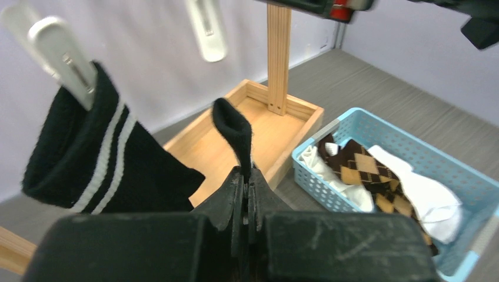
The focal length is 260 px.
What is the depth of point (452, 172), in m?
0.452
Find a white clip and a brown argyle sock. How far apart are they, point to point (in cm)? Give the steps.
White clip: pixel (44, 35), depth ≈ 10.0 cm
Brown argyle sock: pixel (358, 168), depth ≈ 46.4 cm
Offset across the image ≈ 29.5 cm
Depth offset = 46.4 − 10.0 = 36.4 cm
Total distance = √(offset across the image² + depth offset²) = √(29.5² + 36.4²) = 46.9 cm
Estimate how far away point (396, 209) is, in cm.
46.6
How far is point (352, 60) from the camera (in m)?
0.834
